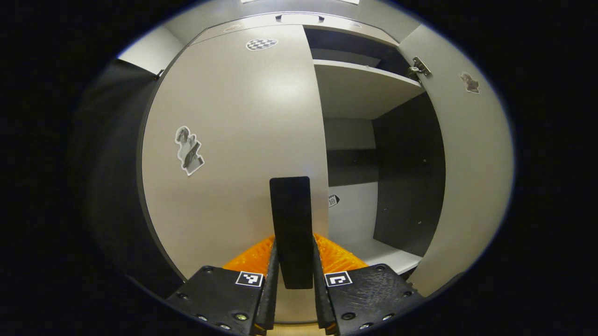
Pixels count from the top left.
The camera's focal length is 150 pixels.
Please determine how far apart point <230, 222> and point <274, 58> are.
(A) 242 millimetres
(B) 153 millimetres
A
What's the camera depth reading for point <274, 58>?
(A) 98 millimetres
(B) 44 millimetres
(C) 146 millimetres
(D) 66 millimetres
C
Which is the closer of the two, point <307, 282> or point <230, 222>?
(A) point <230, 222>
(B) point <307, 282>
B
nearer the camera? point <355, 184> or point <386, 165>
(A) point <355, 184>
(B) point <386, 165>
B
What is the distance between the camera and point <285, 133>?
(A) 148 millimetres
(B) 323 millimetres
A
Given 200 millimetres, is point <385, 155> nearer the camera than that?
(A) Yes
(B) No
B
